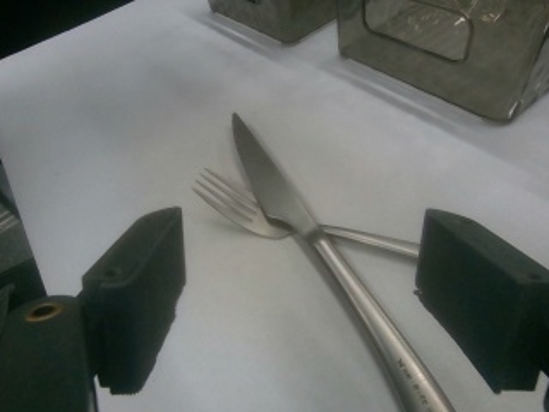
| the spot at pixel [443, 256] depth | 89 mm |
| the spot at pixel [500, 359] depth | 72 mm |
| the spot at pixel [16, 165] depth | 302 mm |
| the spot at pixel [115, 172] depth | 274 mm |
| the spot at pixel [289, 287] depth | 192 mm |
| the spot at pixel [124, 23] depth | 444 mm |
